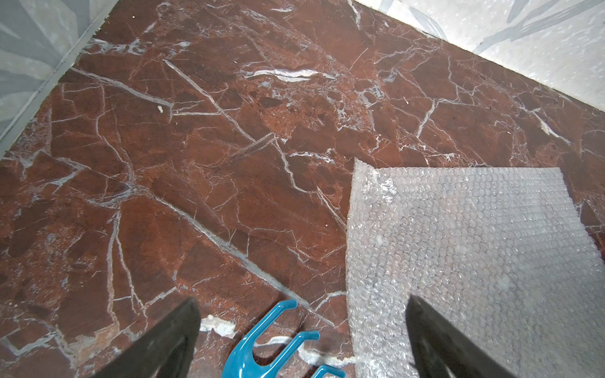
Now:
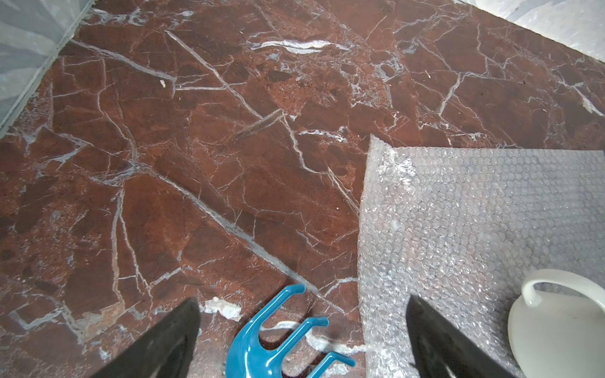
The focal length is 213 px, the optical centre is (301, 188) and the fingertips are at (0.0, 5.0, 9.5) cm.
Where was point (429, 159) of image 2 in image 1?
[409, 178]
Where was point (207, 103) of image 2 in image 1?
[203, 128]
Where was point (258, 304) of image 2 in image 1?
[252, 320]
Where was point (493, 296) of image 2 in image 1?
[470, 304]
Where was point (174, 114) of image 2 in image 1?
[171, 138]
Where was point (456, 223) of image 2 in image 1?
[435, 236]
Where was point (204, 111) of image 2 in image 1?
[200, 134]
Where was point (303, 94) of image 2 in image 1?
[293, 119]
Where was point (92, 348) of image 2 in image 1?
[84, 372]
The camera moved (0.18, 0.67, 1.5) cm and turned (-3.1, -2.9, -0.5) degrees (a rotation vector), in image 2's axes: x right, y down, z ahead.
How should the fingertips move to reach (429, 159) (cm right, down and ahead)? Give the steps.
Same point in image 1: (409, 178)
Lens distortion: small
With the camera's turn undone = (409, 178) rotated by (3.1, 2.9, 0.5) degrees = (424, 167)
Shift in y = 167 - 159 = 8 px, too small to triangulate
Depth ≈ 25.2 cm
Right of the camera ≈ 15.3 cm
Down from the camera ≈ -3.2 cm
From the fingertips = (right, down, depth) - fingertips = (15.3, -3.2, 25.2) - (0.0, 5.0, 9.5) = (15.3, -8.2, 15.7) cm
Between the fingers? no
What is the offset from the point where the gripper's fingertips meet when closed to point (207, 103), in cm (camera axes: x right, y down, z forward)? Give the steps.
Same point in image 1: (203, 128)
Lens distortion: small, but non-square pixels can throw off triangulation
Depth ≈ 22.2 cm
Right of the camera ≈ -9.8 cm
Down from the camera ≈ -8.3 cm
From the fingertips = (right, down, depth) - fingertips = (-9.8, -8.3, 22.2) - (0.0, 5.0, 9.5) = (-9.8, -13.3, 12.7) cm
Between the fingers? no
